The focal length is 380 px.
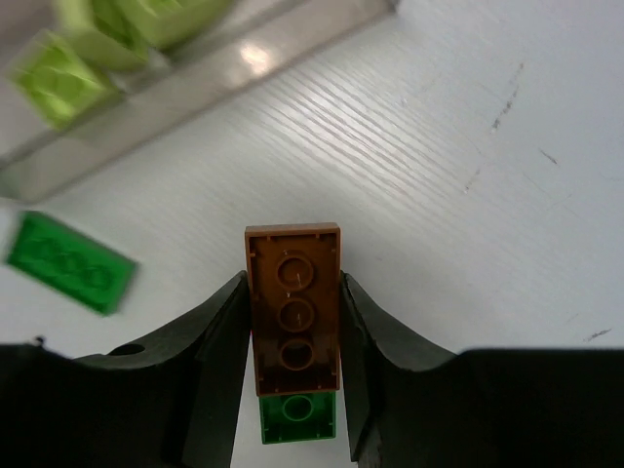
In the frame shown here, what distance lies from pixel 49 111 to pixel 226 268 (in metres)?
0.113

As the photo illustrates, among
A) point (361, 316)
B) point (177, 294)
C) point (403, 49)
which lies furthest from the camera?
point (177, 294)

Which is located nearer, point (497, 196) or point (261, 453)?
point (497, 196)

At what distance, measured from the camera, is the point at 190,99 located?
196 millimetres

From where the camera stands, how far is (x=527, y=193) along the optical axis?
7.59 inches

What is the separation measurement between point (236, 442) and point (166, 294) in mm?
96

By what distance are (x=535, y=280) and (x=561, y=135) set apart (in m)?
0.074

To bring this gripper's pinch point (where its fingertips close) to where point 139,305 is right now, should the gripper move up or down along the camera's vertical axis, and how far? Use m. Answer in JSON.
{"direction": "down", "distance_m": 0.021}

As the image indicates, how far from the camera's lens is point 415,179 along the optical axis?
0.641ft

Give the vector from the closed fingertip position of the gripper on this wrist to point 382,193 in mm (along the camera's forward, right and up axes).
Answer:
(48, 43, 40)

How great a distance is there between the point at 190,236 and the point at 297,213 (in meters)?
0.060

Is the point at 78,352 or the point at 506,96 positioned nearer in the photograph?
the point at 506,96

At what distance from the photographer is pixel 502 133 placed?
0.622ft

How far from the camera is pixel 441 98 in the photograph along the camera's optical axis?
0.189 m

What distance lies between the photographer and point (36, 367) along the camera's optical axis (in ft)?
0.115

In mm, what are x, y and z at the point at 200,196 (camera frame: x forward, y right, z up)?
(203, -60, 23)

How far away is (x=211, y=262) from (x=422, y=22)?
0.533 feet

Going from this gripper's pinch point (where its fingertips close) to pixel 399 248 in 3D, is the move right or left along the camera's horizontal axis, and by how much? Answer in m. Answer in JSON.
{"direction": "right", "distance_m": 0.052}

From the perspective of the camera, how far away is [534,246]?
19.6 centimetres

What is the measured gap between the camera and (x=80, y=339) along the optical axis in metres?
0.219

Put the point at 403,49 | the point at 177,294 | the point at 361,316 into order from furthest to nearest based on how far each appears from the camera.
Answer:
the point at 177,294
the point at 403,49
the point at 361,316

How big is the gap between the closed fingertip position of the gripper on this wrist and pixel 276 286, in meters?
0.019

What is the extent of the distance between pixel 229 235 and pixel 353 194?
0.069 meters

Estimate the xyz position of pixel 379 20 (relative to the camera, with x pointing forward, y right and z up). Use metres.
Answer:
(0.185, 0.033, 0.107)

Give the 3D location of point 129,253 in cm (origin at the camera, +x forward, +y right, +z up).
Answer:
(21.0, -10.1, -0.7)

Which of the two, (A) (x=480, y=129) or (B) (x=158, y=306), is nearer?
(A) (x=480, y=129)

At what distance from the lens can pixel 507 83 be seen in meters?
0.186
